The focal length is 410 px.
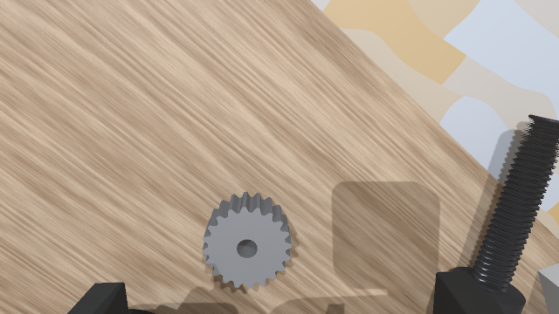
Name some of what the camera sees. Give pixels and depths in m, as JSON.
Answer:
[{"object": "bolt", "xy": [516, 214], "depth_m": 0.166}, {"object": "gear", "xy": [246, 254], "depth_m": 0.171}]

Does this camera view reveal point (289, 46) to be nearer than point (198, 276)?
Yes

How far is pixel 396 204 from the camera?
185 millimetres

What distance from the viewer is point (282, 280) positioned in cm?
19.2

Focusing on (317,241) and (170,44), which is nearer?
(170,44)

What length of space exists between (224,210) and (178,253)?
1.41 inches

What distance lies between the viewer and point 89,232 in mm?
182

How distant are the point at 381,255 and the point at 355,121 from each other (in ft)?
0.22

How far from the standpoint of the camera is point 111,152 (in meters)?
0.17

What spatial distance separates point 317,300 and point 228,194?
0.07 m

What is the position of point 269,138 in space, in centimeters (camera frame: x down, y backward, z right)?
(-0.8, -17.5, -0.4)

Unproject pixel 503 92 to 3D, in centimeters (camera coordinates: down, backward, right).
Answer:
(-2.8, -17.7, 9.8)

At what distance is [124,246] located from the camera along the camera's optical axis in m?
0.18

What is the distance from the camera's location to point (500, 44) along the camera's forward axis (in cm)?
17.1

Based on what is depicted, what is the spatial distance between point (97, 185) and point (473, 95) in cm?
16.8

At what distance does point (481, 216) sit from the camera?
0.19m

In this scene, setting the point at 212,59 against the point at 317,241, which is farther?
the point at 317,241

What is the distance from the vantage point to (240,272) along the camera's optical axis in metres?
0.17
